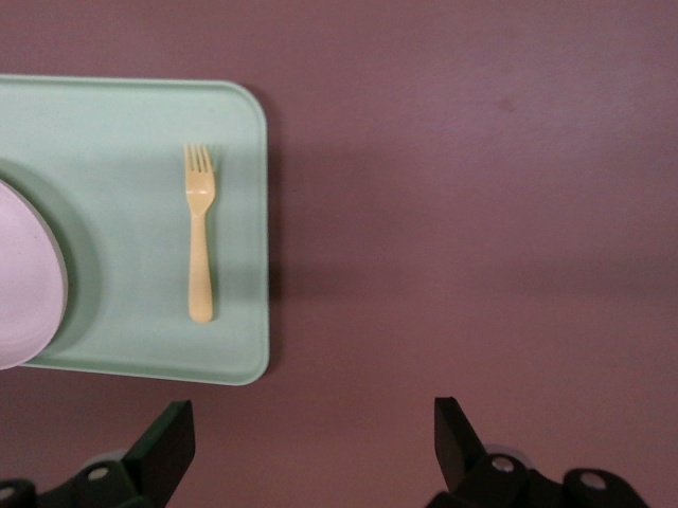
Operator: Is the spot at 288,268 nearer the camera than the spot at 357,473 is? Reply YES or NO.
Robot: YES
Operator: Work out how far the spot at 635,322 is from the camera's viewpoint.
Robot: roughly 340 mm
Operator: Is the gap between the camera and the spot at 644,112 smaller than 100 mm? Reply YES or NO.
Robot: NO
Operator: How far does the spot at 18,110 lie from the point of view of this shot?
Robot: roughly 338 mm
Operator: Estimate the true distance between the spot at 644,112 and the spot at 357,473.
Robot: roughly 402 mm
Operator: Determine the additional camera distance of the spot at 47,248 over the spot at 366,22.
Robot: roughly 72 mm
